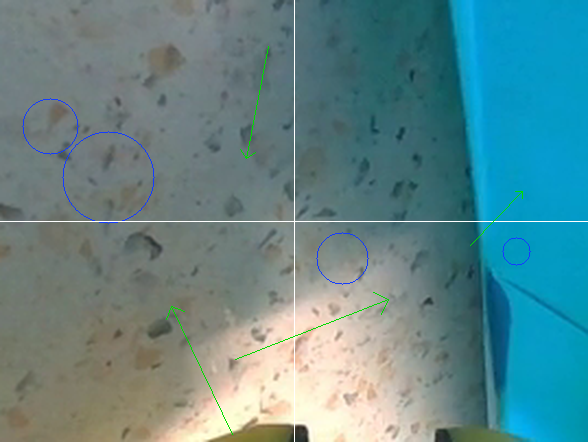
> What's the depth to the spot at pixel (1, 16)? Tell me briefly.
Looks like 7.4cm.
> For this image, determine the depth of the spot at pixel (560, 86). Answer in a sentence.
The depth is 10.0cm.
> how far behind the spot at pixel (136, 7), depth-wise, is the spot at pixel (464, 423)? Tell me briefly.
Around 6.4cm deeper.
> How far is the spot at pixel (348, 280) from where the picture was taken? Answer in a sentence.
Its depth is about 11.4cm.
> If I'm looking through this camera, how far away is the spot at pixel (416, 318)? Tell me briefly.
12.7cm from the camera.
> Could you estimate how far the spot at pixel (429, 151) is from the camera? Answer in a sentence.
Its depth is about 11.7cm.
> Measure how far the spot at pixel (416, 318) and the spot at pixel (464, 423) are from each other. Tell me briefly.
About 2.9cm.
